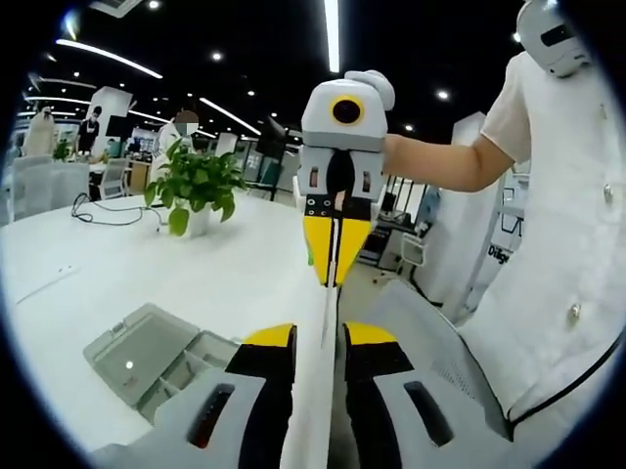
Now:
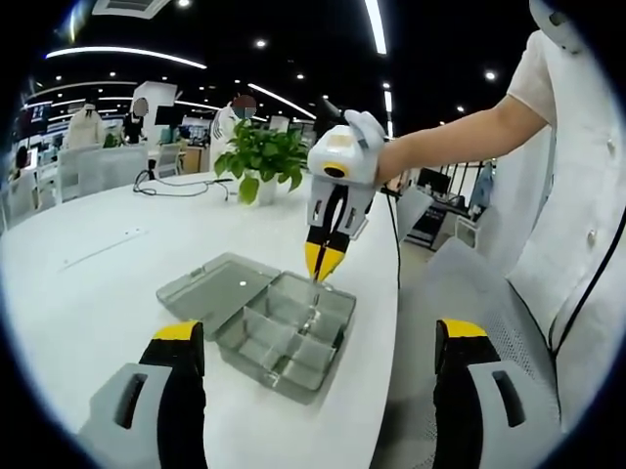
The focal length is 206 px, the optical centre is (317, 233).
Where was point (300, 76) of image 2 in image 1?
[251, 93]
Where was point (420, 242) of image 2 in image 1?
[367, 261]
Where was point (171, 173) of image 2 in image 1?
[117, 190]
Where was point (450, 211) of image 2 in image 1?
[396, 229]
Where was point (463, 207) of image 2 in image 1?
[409, 224]
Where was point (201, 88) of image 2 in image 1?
[155, 99]
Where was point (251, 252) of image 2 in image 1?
[176, 298]
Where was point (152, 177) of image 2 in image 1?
[94, 197]
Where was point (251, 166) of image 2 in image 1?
[181, 195]
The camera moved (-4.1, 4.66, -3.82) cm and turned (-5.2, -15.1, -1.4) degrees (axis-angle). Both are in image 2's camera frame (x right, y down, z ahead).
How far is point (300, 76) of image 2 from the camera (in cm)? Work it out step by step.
In image 1: (251, 93)
Lens distortion: too large to triangulate
Depth by eye ≈ 357.3 cm
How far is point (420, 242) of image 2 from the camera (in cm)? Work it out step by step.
In image 1: (367, 261)
Lens distortion: too large to triangulate
Depth by eye ≈ 283.2 cm
